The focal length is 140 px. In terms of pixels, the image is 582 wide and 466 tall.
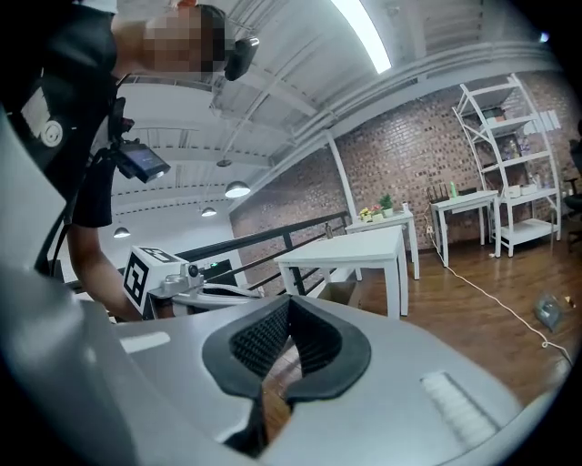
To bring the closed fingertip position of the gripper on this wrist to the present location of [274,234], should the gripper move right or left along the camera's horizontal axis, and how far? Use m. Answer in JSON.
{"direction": "left", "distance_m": 0.148}

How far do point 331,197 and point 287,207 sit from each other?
48.86 inches

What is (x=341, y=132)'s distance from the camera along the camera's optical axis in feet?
7.044

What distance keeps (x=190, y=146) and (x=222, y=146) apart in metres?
0.658

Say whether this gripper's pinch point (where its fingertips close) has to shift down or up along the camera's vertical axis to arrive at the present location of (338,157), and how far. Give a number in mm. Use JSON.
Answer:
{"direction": "up", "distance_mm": 1321}

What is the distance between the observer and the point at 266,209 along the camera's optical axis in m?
4.110

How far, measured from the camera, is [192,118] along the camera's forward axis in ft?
4.075

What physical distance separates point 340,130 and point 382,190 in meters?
1.336

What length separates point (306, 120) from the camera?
7.623 ft

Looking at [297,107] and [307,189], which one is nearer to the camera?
[297,107]

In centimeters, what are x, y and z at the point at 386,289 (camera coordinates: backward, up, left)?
(-127.9, -66.6, -105.0)

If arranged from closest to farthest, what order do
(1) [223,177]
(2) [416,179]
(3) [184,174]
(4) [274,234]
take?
1. (4) [274,234]
2. (2) [416,179]
3. (3) [184,174]
4. (1) [223,177]

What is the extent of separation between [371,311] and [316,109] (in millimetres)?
2887

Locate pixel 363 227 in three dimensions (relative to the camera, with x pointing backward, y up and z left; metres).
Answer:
(-1.527, 0.019, -0.858)

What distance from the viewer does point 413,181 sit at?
1.583 m

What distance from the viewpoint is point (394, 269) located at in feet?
1.567

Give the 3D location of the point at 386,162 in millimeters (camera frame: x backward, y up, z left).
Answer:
(-1798, 1057, -1497)

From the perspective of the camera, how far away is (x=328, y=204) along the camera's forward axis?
2667 millimetres

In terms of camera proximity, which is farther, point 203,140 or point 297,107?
point 203,140

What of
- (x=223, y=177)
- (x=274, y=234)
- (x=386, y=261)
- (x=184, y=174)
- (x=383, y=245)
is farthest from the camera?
(x=223, y=177)

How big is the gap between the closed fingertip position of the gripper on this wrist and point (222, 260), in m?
6.621

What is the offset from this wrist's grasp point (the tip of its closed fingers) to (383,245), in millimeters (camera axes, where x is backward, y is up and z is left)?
(-476, -22, -446)

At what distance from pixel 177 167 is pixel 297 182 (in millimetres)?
2903

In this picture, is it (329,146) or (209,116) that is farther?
(329,146)

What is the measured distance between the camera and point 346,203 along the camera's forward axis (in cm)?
241.9

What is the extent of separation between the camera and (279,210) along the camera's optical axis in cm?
372.2

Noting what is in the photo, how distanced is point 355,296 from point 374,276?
87.7cm
